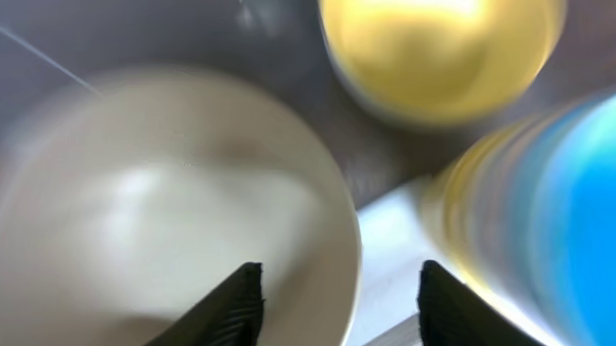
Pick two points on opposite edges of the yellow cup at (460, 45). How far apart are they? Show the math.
Actual span: about 11.7 cm
Opposite edges: (327, 45), (554, 45)
Apparent span = 554 - 327 = 227 px
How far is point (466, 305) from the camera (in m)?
0.068
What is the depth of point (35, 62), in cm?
23.9
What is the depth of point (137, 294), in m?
0.219
